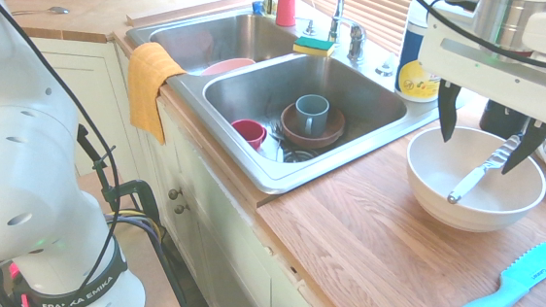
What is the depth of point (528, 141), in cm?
42.0
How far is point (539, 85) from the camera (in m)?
0.38
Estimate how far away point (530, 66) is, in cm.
38.1
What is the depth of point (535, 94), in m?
0.39
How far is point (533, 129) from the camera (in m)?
0.41
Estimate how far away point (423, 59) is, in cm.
48.2
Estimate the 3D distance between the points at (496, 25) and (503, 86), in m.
0.08
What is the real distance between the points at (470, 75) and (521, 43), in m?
0.08
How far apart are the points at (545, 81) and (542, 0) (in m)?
0.09
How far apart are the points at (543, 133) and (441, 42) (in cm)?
14.6
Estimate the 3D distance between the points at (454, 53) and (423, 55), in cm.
4.3
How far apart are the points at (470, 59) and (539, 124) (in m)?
0.10
